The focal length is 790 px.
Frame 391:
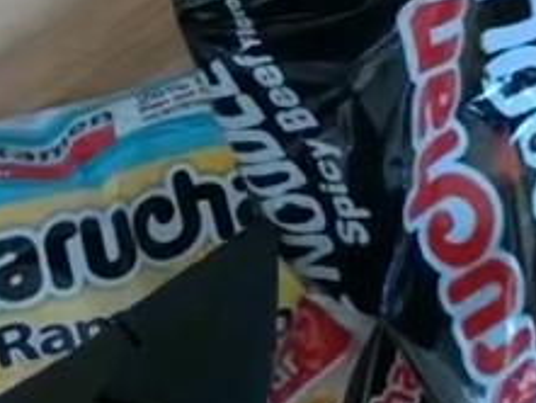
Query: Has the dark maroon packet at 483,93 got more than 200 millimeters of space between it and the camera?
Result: Nope.
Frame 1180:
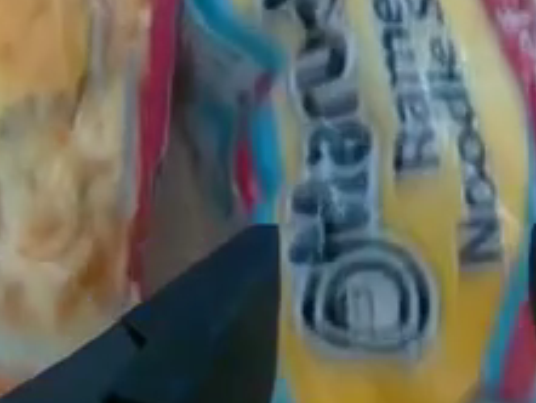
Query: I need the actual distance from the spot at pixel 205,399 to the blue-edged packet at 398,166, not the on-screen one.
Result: I'd say 68 millimeters.
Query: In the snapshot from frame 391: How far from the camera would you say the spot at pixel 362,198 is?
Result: Maybe 112 millimeters.
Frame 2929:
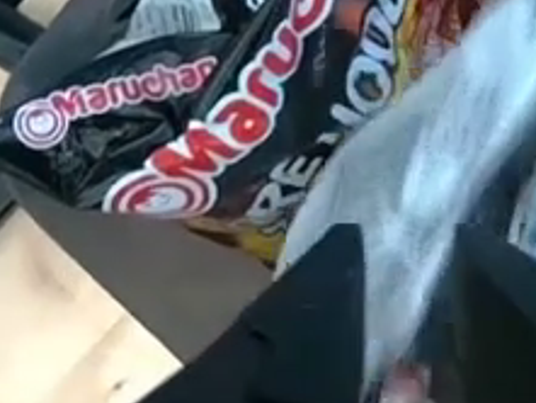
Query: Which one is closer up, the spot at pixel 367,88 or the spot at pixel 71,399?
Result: That would be the spot at pixel 367,88.
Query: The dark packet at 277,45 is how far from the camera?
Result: Roughly 147 millimeters from the viewpoint.
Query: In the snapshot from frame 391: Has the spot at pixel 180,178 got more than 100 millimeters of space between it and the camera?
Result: Yep.
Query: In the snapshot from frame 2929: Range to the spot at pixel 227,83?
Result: Roughly 147 millimeters.
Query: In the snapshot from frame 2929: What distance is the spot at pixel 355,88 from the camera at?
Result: It's 166 millimeters away.
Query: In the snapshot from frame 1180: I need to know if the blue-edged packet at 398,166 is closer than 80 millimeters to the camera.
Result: Nope.
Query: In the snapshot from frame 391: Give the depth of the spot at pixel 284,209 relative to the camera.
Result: Around 116 millimeters.
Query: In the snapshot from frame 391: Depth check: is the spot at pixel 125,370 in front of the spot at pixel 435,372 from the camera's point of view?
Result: Yep.
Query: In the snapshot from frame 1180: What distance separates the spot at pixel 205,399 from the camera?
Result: The camera is 70 millimeters from the spot at pixel 205,399.
